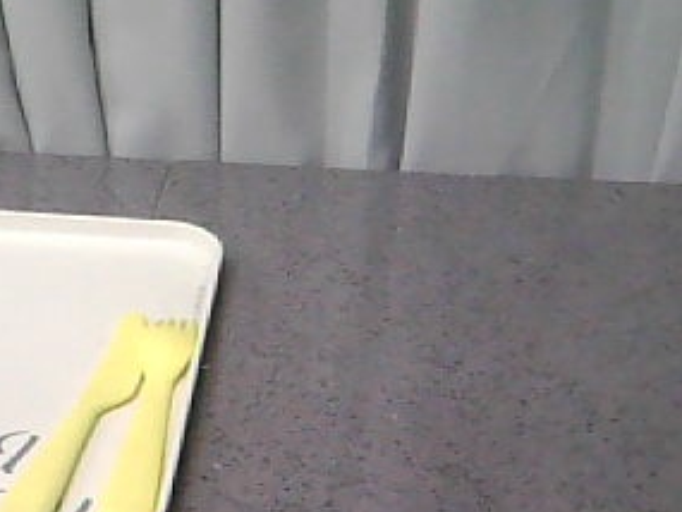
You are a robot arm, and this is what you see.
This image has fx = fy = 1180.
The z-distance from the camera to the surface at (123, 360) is 51.9 cm.
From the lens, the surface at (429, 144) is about 72.5 cm away.
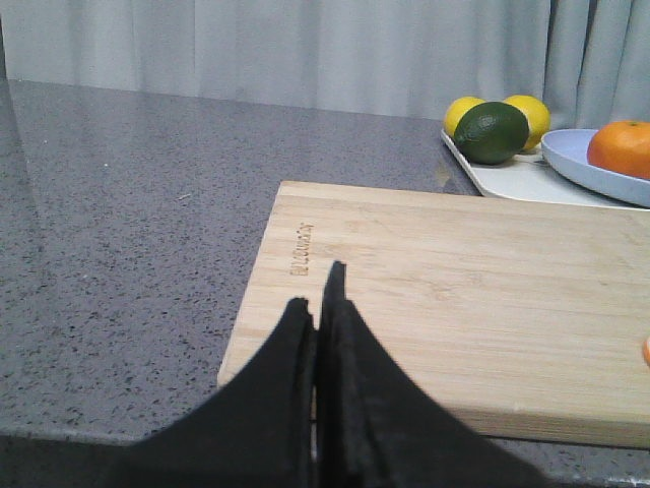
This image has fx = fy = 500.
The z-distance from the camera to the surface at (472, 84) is 74.8 cm.
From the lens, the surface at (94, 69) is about 75.9 cm away.
